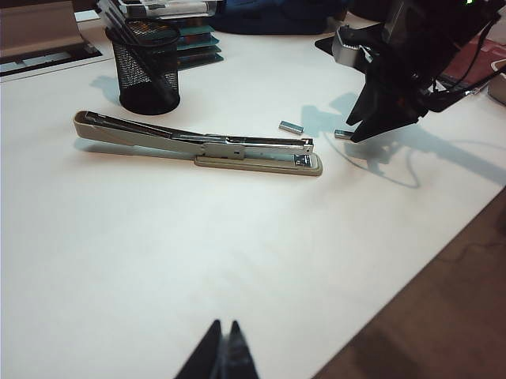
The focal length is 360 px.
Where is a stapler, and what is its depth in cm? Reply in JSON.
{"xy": [281, 155], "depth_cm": 45.0}
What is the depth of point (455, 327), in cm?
113.9
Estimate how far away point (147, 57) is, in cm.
45.0
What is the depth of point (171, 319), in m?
0.302
